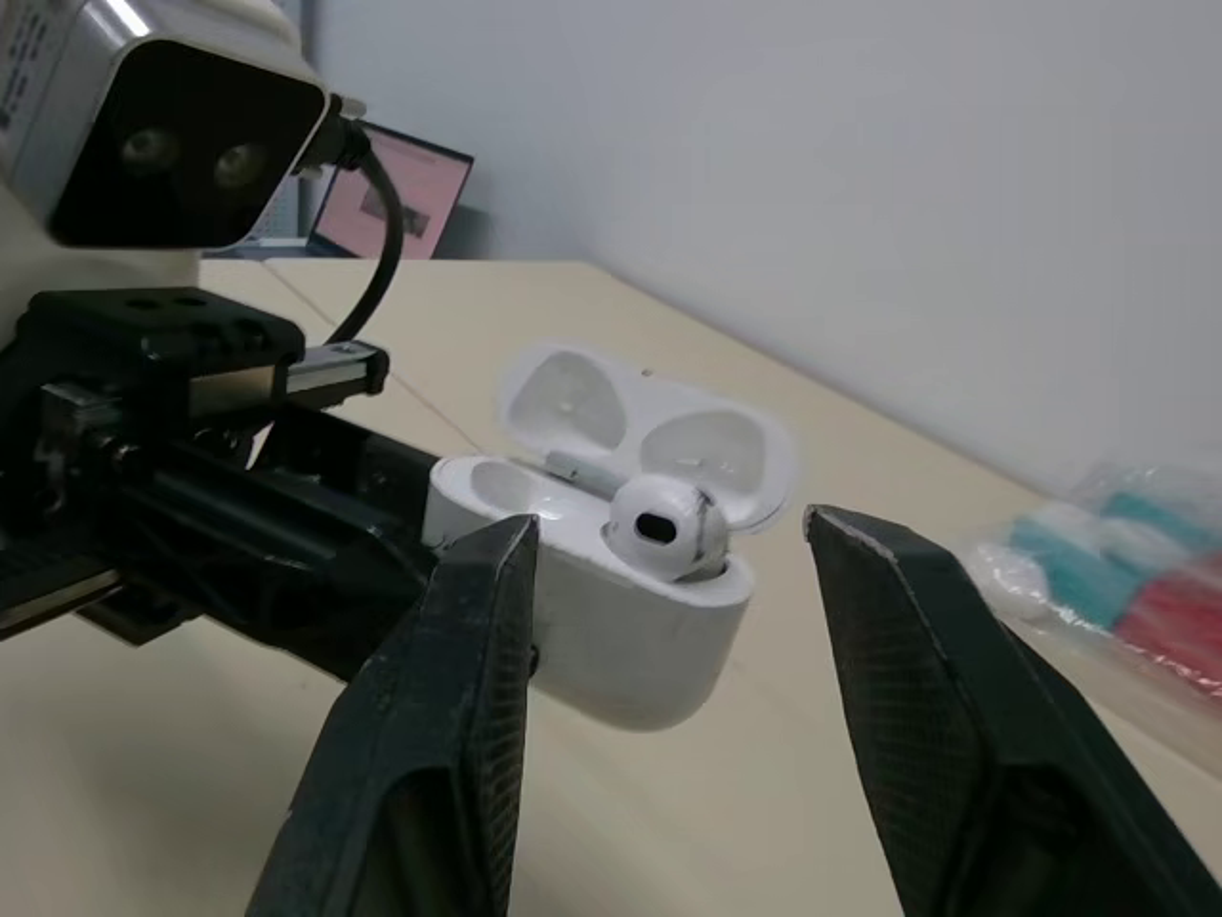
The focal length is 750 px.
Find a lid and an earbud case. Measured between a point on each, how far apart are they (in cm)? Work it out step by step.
Lid: pixel (575, 402), depth ≈ 12.9 cm
Earbud case: pixel (634, 644), depth ≈ 10.2 cm
Offset in the image plane ≈ 3.7 cm
Depth offset = 12.9 - 10.2 = 2.7 cm
Straight-line distance = sqrt(offset in the image plane^2 + depth offset^2) = sqrt(3.7^2 + 2.7^2) = 4.6 cm
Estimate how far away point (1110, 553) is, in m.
0.459
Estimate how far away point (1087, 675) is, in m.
0.393
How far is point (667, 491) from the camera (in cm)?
10.4
